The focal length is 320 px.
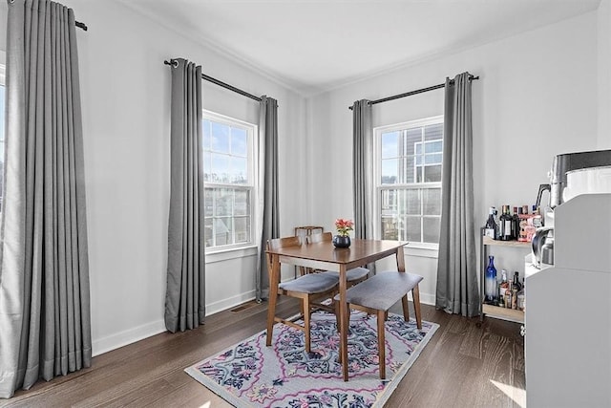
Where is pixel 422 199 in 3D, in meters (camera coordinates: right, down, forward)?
(1.33, -0.05, 3.62)

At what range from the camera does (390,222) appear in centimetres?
388

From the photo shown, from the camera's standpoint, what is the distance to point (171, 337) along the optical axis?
2646mm

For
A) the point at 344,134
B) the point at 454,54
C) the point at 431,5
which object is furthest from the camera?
the point at 344,134

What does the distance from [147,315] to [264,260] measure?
4.35ft

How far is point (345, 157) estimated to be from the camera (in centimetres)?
417

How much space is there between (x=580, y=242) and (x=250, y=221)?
122 inches

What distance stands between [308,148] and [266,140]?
96 centimetres

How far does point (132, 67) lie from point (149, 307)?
77.9 inches

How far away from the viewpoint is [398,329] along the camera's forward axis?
2738mm

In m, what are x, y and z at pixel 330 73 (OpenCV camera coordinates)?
(0.30, -1.57, 3.82)

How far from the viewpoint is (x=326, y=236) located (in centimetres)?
315

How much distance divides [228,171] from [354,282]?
5.85 feet

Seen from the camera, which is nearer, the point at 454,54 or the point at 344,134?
the point at 454,54

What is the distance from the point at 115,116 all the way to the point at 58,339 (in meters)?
1.61

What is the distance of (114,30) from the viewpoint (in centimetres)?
246

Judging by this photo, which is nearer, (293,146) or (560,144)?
(560,144)

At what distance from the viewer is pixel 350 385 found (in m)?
1.93

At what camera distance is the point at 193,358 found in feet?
7.49

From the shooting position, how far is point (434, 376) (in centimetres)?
203

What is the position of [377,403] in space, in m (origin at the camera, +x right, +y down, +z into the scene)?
(0.40, 1.10, 1.75)

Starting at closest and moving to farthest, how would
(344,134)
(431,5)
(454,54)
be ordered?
1. (431,5)
2. (454,54)
3. (344,134)

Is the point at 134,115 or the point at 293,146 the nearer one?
the point at 134,115
